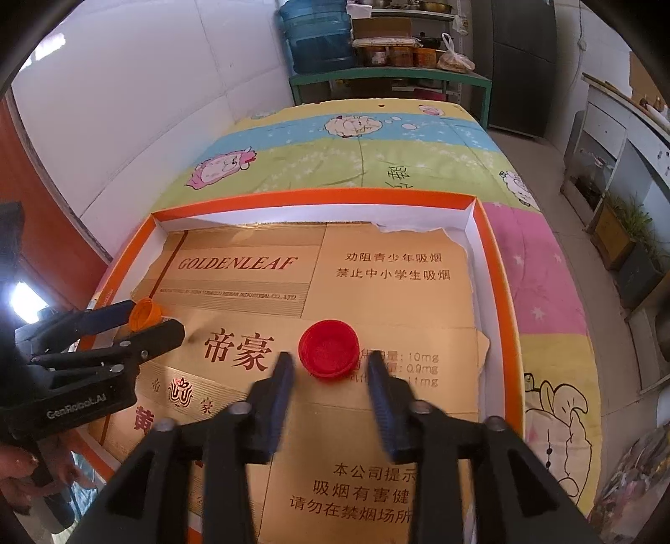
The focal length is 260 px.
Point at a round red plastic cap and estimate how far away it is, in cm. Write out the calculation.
Position in the image: (329, 346)
Opposite edges: (298, 349), (359, 349)
Span in pixels = 359 - 298 = 61 px
Actual span ≈ 3.0 cm
Depth = focal length × actual span / span in pixels = 260 × 3.0 / 61 = 12.8 cm
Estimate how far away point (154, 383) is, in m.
0.14
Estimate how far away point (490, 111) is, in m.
1.29
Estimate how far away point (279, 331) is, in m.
0.15
